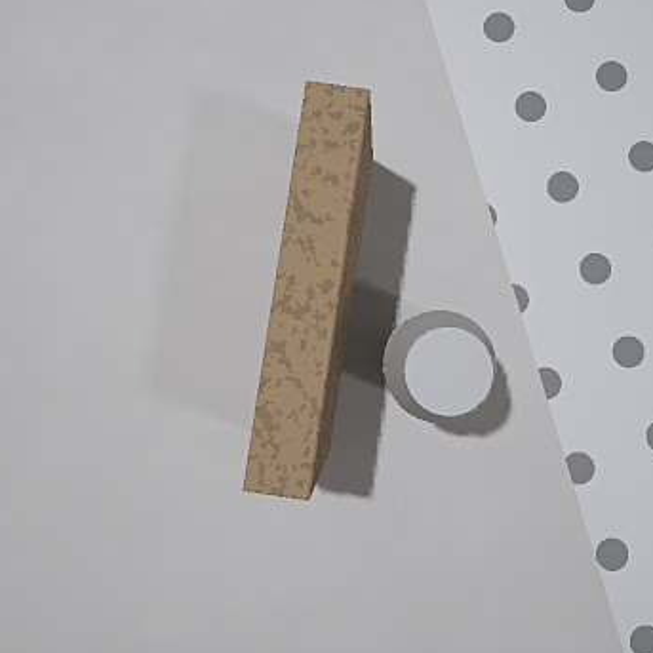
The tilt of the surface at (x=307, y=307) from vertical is 90 degrees.
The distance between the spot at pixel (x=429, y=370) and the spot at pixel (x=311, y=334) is 4.3 cm.
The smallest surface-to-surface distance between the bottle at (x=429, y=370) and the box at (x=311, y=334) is 1.9 cm.
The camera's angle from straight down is 5 degrees.
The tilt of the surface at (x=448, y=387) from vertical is 90 degrees.
